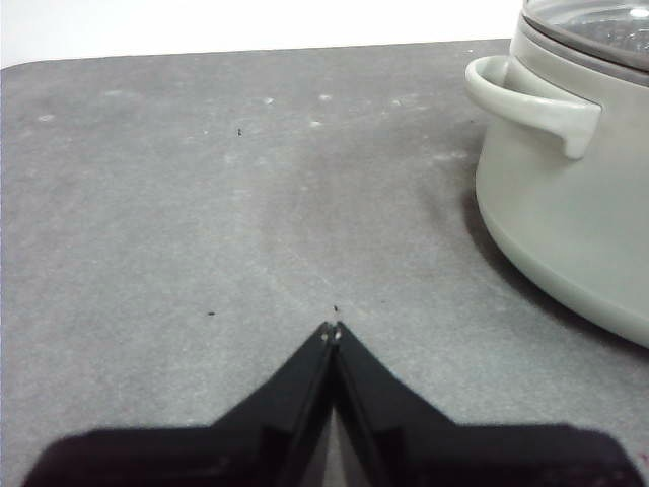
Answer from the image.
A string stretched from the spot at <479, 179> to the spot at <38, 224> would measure 30.7 centimetres.
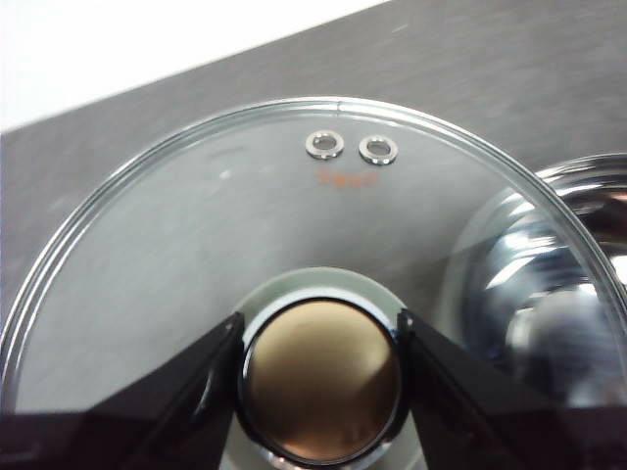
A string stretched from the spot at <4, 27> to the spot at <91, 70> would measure 9.9 centimetres.
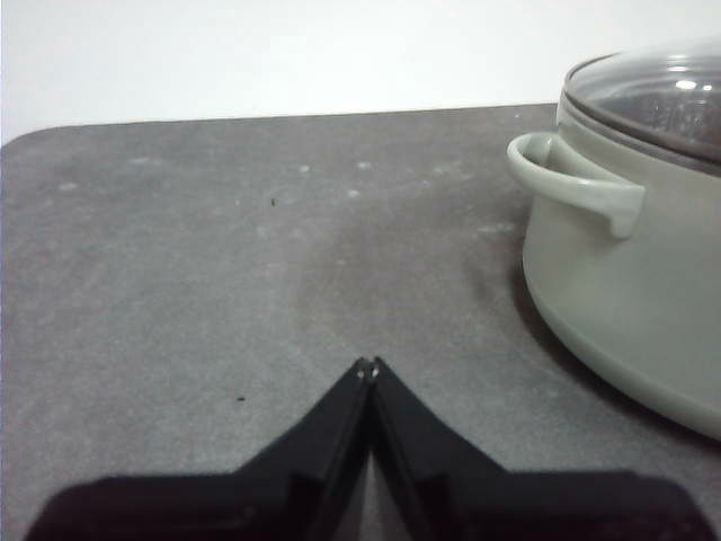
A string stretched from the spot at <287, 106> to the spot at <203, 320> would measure 46.4 centimetres.
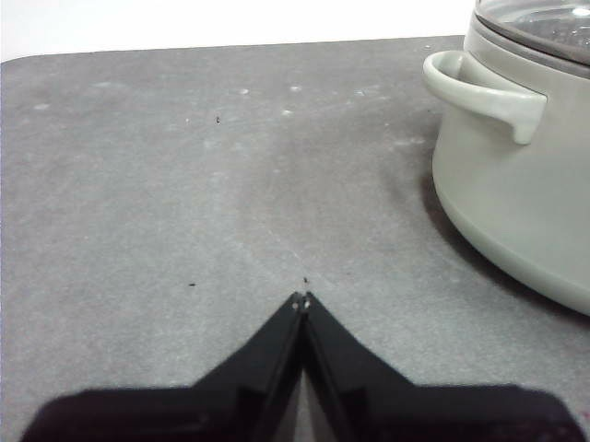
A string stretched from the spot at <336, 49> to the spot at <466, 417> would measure 66.4 centimetres.
